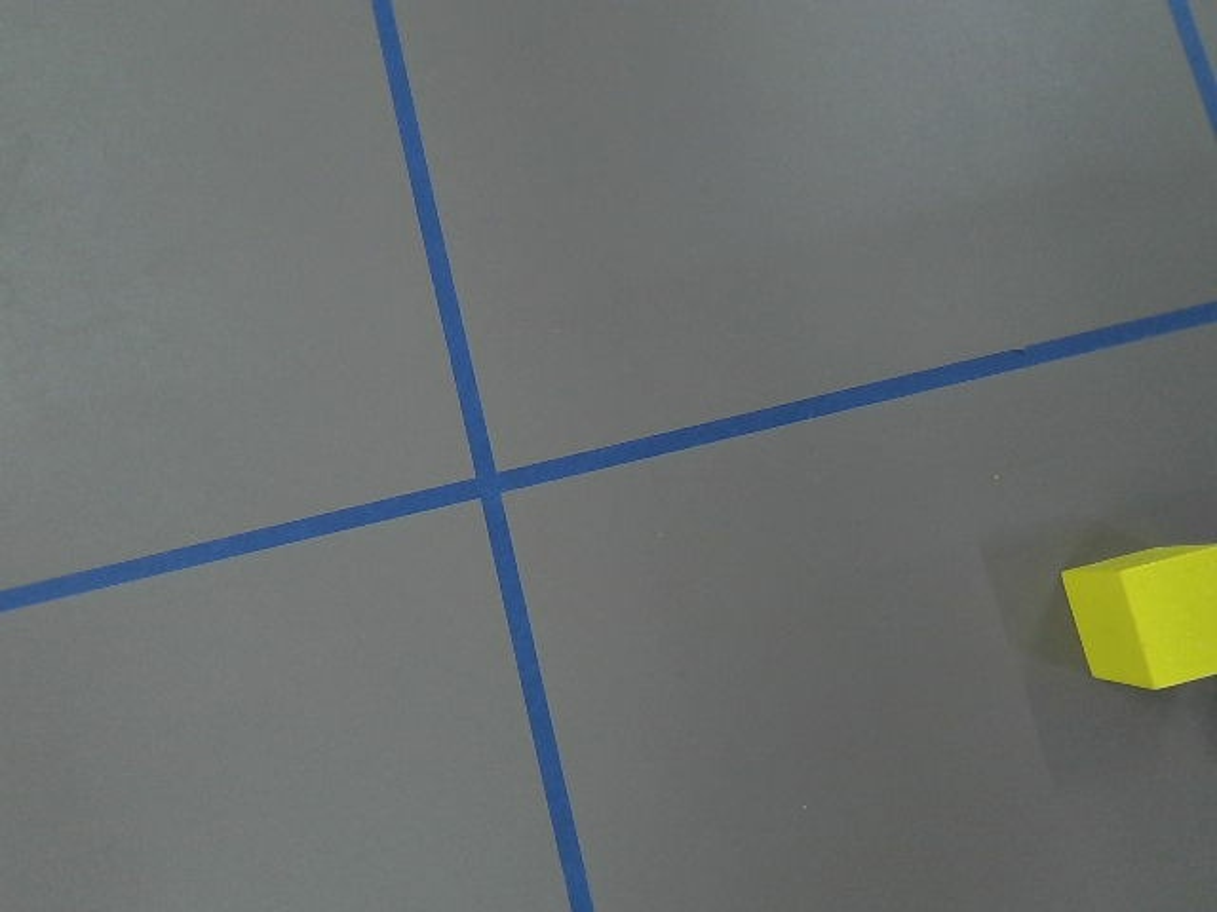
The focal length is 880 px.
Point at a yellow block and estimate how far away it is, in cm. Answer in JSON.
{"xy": [1143, 607], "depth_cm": 36.5}
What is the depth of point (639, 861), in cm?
40.4
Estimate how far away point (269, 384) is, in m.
0.431
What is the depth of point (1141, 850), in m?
0.403
